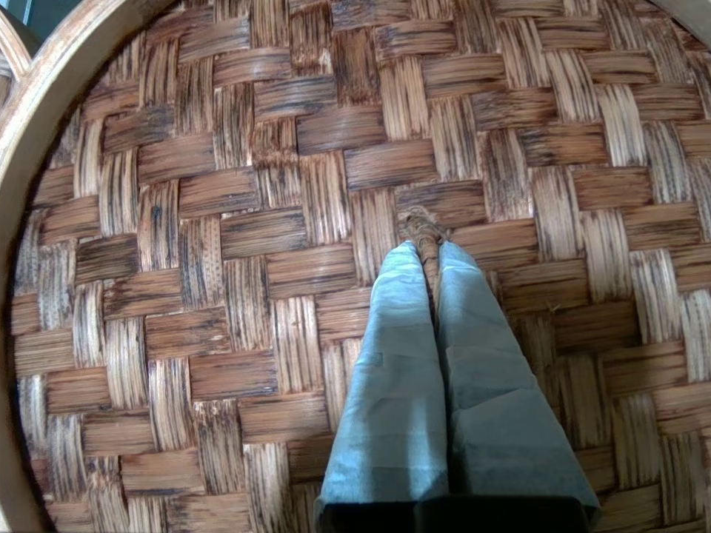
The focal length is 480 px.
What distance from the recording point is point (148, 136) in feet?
0.538

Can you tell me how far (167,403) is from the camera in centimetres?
15.5

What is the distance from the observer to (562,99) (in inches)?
5.74

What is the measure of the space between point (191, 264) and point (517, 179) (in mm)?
106

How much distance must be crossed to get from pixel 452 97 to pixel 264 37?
65 millimetres

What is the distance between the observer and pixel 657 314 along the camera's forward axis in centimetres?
13.9

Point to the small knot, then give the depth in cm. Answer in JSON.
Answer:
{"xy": [423, 226], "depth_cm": 14.5}

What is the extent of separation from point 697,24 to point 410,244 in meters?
0.120

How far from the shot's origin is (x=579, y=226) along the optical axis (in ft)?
0.467

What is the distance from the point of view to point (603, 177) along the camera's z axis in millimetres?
143

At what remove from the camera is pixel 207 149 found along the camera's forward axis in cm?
16.0

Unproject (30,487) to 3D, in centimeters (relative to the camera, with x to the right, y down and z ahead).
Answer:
(-10.5, 7.2, 16.1)

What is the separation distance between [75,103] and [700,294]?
0.693 ft

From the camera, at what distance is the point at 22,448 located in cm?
16.3

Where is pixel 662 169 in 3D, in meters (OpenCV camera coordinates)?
(0.095, -0.030, 0.142)
